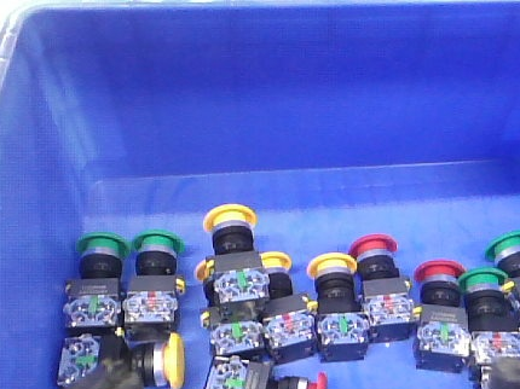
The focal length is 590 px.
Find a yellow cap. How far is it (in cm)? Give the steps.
Location: (231, 212)
Opposite edges: (204, 219), (254, 213)
Size in the image = √((254 − 204)² + (219 − 213)²) = 50 px
True size ≈ 3.6 cm
Distance = focal length × true size ÷ size in the image = 590 × 3.6 ÷ 50 = 42.5 cm
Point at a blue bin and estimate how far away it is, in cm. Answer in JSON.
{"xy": [444, 126], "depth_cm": 51.1}
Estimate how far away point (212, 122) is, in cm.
47.7
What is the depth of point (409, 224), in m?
0.503
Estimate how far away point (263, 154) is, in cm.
51.2
